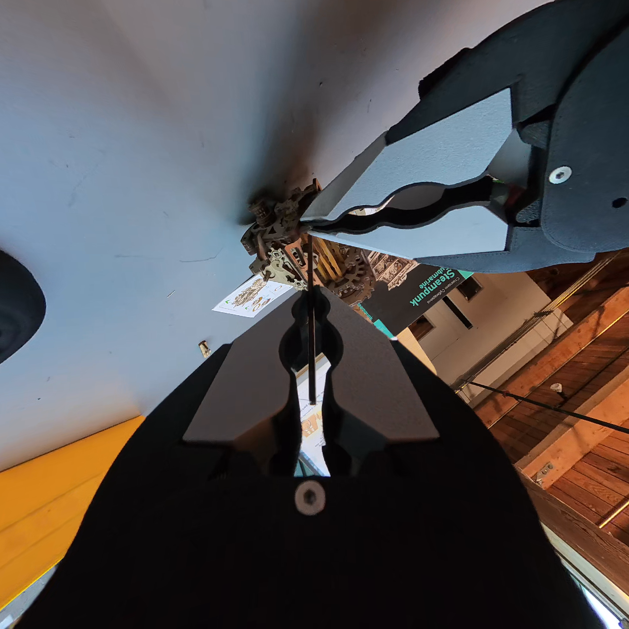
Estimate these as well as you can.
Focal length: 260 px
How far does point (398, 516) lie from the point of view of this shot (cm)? 4.8 cm
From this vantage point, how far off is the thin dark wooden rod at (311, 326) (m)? 0.120 m
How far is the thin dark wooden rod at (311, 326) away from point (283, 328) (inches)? 0.8 in
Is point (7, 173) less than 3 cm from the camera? Nope
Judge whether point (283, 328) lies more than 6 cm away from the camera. Yep
